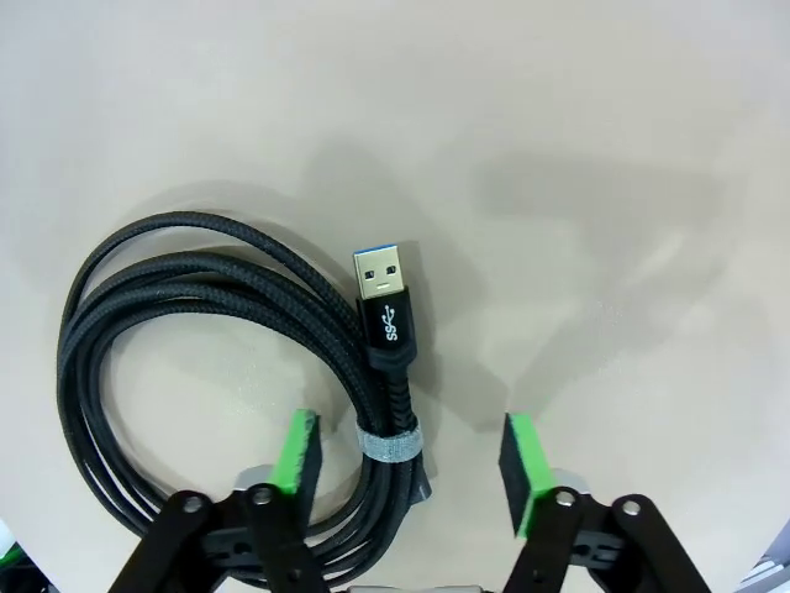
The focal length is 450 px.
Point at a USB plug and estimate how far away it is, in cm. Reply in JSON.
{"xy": [384, 290], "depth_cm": 11.9}
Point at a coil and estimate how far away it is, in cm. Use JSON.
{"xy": [266, 278], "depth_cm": 11.8}
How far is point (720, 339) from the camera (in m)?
0.142
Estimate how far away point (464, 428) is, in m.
0.155
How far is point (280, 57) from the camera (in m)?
0.106
